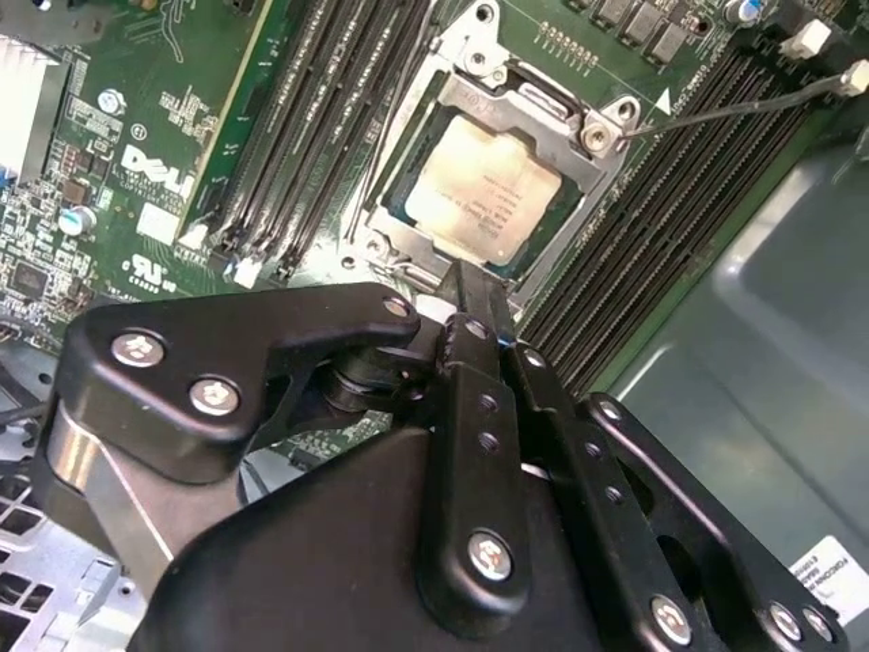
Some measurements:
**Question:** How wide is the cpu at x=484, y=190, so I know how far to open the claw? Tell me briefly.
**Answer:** 0.044 meters

